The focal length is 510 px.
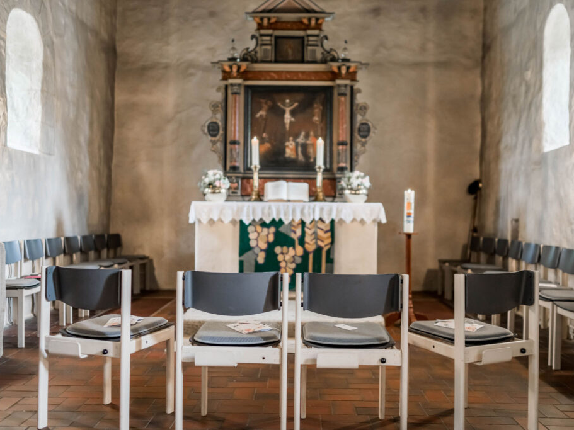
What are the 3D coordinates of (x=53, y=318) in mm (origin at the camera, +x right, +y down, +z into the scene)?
(-2553, 1129, 5556)

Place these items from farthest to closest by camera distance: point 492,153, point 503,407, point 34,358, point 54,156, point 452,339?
point 492,153
point 54,156
point 34,358
point 503,407
point 452,339

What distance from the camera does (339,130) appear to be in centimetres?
732

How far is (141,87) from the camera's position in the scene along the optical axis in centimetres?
791

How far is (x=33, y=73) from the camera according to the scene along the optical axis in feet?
18.6

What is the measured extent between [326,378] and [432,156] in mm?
5104

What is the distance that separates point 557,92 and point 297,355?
4.69 m

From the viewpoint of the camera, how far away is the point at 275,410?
2.95m

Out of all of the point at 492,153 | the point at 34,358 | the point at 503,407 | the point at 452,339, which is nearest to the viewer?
the point at 452,339

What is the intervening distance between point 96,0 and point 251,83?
2444 millimetres

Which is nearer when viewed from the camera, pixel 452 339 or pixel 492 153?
pixel 452 339

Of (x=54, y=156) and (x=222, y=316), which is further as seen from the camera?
(x=54, y=156)

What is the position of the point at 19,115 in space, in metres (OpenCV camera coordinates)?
(-2.88, -1.07, 5.49)

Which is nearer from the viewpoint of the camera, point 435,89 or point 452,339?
point 452,339

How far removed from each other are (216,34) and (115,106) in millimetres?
1920

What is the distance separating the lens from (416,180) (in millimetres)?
7801

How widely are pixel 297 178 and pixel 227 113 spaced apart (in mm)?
1416

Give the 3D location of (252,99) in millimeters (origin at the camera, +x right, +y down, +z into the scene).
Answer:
(-508, -1693, 7462)

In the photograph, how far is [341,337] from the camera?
2.53 metres

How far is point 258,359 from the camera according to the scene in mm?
2489

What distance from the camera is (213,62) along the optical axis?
25.0ft

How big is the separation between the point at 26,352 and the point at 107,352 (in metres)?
2.08

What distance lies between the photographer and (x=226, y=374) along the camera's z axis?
11.8 feet
